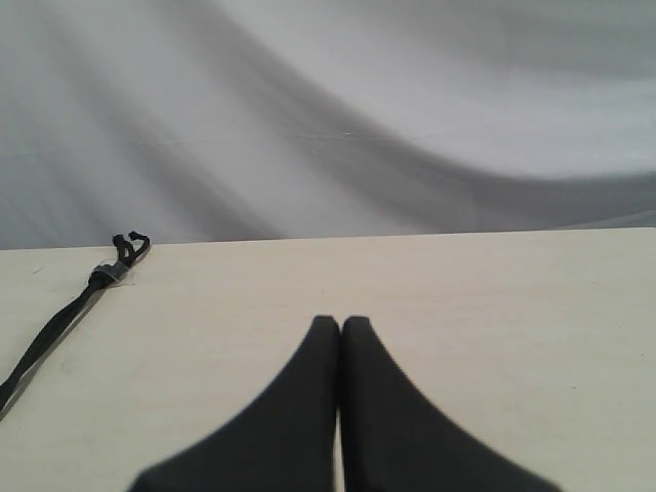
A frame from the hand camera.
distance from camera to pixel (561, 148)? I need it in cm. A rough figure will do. 95 cm.
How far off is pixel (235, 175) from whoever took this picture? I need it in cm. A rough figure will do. Approximately 98 cm.
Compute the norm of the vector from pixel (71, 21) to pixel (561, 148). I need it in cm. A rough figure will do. Roughly 90 cm in a straight line.
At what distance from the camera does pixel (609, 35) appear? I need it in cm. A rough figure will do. Looks like 86 cm.
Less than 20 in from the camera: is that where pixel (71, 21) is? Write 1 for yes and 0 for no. 0
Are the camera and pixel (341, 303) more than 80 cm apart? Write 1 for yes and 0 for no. 0
